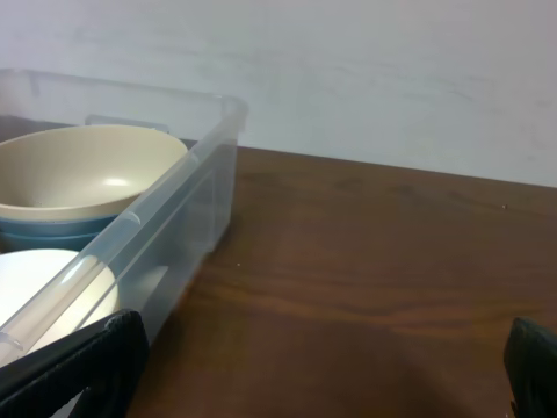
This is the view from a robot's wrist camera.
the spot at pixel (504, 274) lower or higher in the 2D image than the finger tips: higher
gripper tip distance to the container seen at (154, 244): 16.5 cm
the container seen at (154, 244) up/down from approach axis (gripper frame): down 4.3 cm
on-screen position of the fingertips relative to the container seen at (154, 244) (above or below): below
